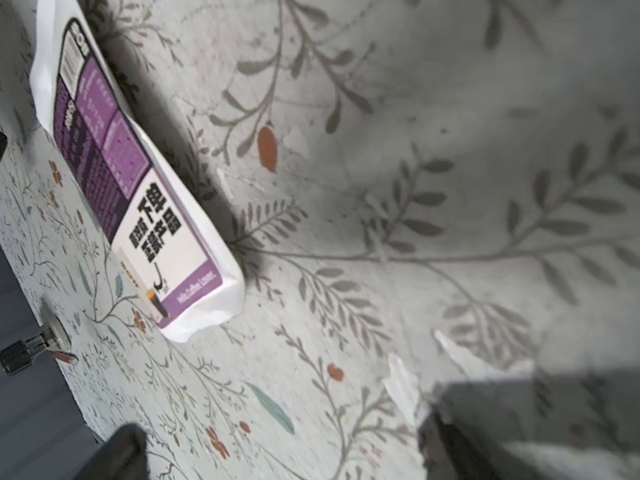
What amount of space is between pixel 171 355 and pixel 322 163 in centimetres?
17.2

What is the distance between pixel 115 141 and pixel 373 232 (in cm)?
9.7

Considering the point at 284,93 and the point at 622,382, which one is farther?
the point at 284,93

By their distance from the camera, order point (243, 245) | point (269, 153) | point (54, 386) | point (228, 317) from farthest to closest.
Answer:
point (54, 386)
point (228, 317)
point (243, 245)
point (269, 153)

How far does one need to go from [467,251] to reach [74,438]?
0.773 m

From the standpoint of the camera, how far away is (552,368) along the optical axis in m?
0.081

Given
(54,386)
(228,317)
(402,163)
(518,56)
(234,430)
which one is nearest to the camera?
(518,56)

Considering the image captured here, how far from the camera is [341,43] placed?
0.080m

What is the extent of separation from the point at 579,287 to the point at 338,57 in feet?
0.177

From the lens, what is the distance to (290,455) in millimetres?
174

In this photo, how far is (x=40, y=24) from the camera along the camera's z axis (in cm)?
15.9

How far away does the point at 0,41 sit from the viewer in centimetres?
23.0

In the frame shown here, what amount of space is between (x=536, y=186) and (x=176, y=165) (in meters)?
0.113

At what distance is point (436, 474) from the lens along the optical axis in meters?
0.096

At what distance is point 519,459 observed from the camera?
0.312ft

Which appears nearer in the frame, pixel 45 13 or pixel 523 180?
pixel 523 180

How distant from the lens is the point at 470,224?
0.259 ft

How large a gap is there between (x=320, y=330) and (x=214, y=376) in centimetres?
9.2

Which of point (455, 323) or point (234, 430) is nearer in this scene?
point (455, 323)

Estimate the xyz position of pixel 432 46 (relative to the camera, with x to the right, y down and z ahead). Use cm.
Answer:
(1.8, -2.9, 6.9)

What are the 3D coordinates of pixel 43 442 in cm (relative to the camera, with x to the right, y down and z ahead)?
(-41.0, 27.6, 65.6)

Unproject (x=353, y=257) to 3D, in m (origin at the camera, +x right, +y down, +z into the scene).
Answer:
(0.007, 0.003, 0.103)

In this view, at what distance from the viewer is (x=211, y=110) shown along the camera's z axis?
0.385 feet
